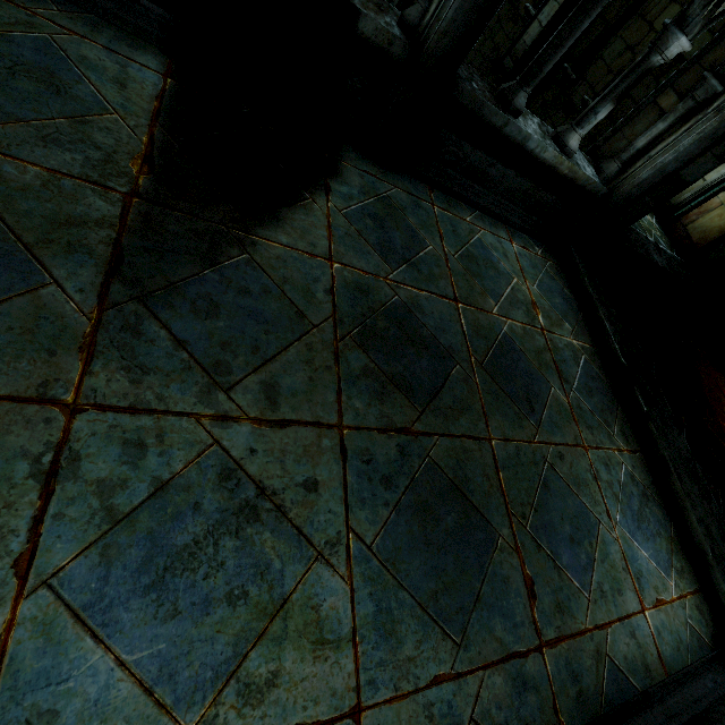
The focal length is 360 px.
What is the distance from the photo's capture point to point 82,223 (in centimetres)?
202

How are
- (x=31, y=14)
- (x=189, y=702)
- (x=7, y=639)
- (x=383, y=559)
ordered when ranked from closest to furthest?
(x=7, y=639), (x=189, y=702), (x=383, y=559), (x=31, y=14)

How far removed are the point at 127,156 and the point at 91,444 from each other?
74.1 inches

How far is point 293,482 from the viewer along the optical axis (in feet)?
6.56

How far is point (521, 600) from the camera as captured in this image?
2.43 metres

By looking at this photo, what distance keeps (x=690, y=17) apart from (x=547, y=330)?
3063 mm

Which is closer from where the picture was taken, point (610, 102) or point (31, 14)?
point (31, 14)

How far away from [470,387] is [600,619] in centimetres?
195

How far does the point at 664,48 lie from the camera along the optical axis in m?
3.50

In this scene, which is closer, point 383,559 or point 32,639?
point 32,639

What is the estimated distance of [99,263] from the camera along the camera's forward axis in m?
1.97

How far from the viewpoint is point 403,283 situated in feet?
10.7

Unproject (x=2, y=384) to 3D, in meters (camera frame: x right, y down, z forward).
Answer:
(-1.53, 0.09, 1.55)

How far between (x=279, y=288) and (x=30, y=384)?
142 centimetres

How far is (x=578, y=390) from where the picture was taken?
4.04m

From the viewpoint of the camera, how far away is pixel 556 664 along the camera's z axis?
92.7 inches

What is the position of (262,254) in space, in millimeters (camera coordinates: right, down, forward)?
(-712, -769, 2576)

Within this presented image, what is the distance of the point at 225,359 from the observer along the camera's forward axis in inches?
82.7

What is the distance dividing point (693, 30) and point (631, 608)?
5.16 m

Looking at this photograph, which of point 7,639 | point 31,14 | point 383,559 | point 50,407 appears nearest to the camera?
point 7,639

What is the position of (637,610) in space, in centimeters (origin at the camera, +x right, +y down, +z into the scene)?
(225, 203, 297)

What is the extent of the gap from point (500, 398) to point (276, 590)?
2372 millimetres
